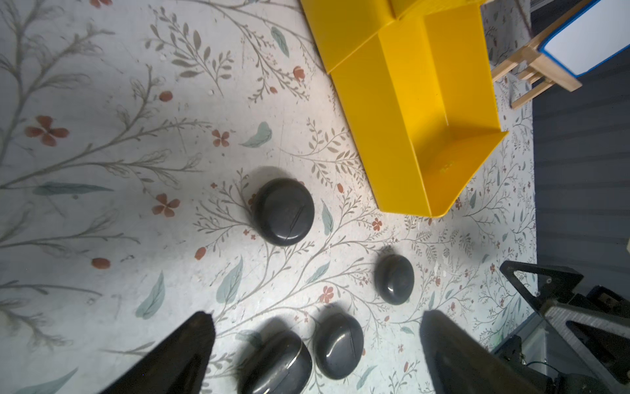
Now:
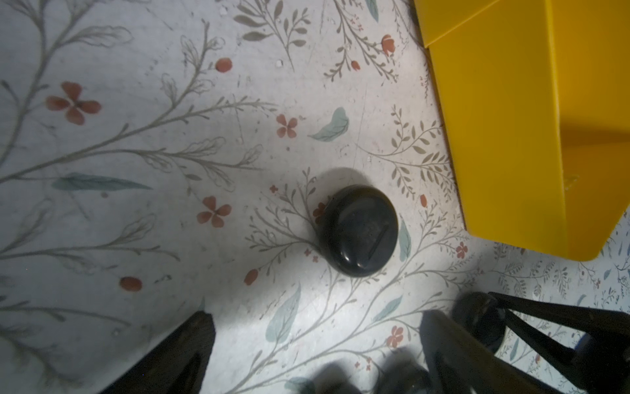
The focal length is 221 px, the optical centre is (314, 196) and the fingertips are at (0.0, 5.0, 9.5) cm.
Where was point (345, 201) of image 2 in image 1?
[269, 190]
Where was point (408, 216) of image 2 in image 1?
[328, 200]
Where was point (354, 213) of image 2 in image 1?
[276, 198]
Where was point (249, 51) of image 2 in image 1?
[186, 85]
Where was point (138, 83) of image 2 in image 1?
[97, 113]
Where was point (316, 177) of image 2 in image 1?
[248, 175]
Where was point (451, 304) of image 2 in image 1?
[372, 266]
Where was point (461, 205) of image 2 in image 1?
[371, 189]
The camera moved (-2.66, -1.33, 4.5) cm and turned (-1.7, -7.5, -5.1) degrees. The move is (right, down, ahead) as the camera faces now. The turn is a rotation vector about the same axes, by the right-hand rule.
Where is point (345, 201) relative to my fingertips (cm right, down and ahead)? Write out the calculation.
Same point in image 1: (269, 190)
Lens distortion: small
Corrected for the turn = (269, 190) rotated by (1.7, 7.5, 5.1) degrees = (299, 181)
Disparity in x = 299 − 345 = -46 px
Pixels from centre = 299 − 314 = -15 px
Depth = (focal length × move right − pixels from centre × move ahead) / disparity = (221 × (-2.66) − (-15) × 4.5) / (-46) = (-587.86 − (-67.5)) / (-46) = -520.36 / (-46) = 11.3 cm
Right of the camera = (x − centre x) × depth / focal length = (345 − 314) × 11.3 / 221 = 1.6 cm
Down from the camera = (y − centre y) × depth / focal length = (201 − 196) × 11.3 / 221 = 0.3 cm
Offset = (right, down, depth) − fingertips = (1.6, 0.3, 11.3) − (0.0, 5.0, 9.5) = (1.6, -4.7, 1.8) cm
Between the fingers? no
